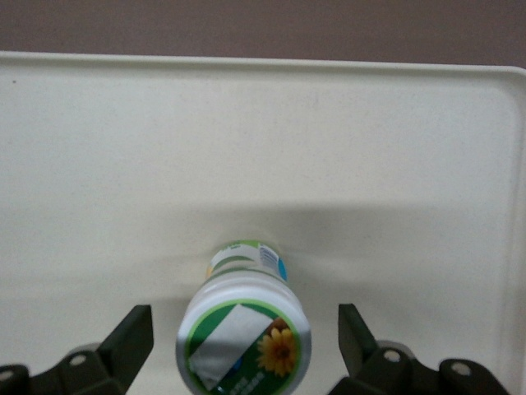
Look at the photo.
1. In the image from the wrist camera, what shift lines the gripper up on the cream tray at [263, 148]? I need it in inches. Leave out the unit. Count left and up as positive.
-0.3, 3.1
2. What's the distance to the cream tray from the camera position? I need it in inches. Leave out the unit.
7.8
3. Say how far the tool tip is from the green gum. I need it in inches. Leave out the unit.
1.1
